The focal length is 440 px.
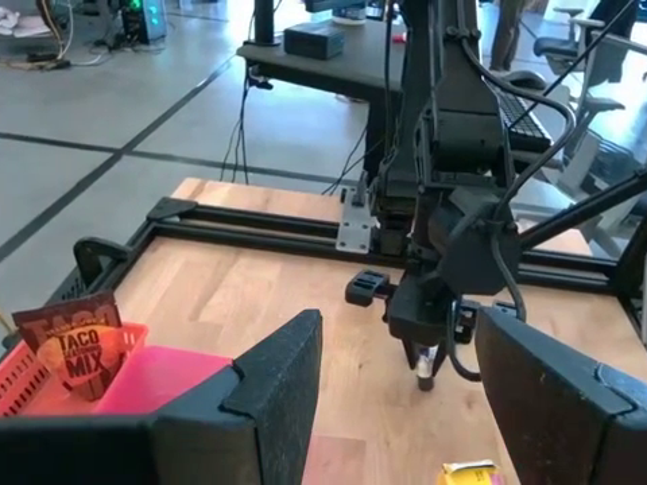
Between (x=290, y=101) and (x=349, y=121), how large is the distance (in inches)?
22.08

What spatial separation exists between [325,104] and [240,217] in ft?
9.85

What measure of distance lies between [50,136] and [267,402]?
3.23m

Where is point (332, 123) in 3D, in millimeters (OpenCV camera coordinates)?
(70, -874, 3211)

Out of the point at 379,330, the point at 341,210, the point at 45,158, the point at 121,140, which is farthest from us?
the point at 121,140

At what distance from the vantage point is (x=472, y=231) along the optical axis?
0.31 meters

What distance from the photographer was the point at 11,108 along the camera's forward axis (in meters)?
3.04

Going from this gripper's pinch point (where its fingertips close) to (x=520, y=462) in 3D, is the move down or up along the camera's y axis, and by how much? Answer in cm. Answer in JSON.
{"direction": "down", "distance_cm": 2.2}

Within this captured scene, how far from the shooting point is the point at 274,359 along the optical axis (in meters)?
0.08

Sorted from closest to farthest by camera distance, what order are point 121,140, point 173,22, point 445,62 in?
point 445,62 < point 121,140 < point 173,22

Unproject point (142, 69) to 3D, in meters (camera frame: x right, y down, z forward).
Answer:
(-1.550, -1.489, 3.867)

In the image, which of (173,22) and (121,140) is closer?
(121,140)

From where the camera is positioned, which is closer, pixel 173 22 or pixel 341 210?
pixel 341 210

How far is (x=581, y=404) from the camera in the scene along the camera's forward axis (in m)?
0.06

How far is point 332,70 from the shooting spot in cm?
97.1

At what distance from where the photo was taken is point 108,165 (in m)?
2.53

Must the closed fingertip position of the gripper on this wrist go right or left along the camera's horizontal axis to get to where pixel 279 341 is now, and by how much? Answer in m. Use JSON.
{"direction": "left", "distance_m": 0.027}

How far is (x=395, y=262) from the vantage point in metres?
0.66

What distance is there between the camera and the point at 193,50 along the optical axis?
4.42 m

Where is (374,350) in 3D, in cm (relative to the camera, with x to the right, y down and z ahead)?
(6.3, 13.3, 53.2)

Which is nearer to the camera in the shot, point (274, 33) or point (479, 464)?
point (479, 464)

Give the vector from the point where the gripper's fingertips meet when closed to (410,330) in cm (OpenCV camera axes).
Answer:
(5.8, 5.6, 26.6)

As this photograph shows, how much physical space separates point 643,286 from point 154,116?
3120mm

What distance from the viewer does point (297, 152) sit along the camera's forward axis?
2.80 meters

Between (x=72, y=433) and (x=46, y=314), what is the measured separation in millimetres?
432

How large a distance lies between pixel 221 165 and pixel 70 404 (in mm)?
2265

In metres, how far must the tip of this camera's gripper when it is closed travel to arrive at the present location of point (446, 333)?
0.28
